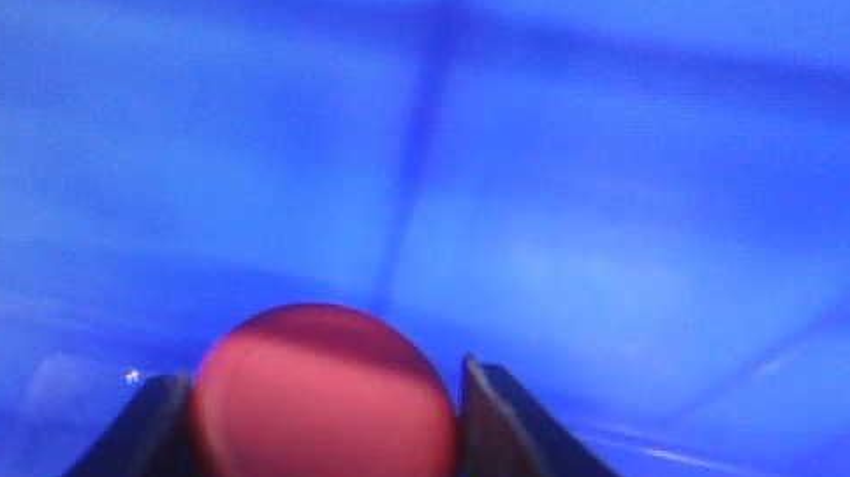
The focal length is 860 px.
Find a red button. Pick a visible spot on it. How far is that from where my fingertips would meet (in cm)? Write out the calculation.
Where the fingertips would meet: pixel (327, 435), depth: about 11.7 cm
Red button: pixel (324, 426), depth: about 11.0 cm
Forward = object depth - fingertip depth = 11.0 - 11.7 = -0.7 cm
Right of the fingertips: about 0.0 cm
Down from the fingertips: about -0.3 cm
Total distance = sqrt(forward^2 + right^2 + down^2) = sqrt((-0.7)^2 + 0.0^2 + (-0.3)^2) = 0.8 cm
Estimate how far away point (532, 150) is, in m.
0.10
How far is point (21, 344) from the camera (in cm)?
19.3
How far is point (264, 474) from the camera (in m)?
0.11
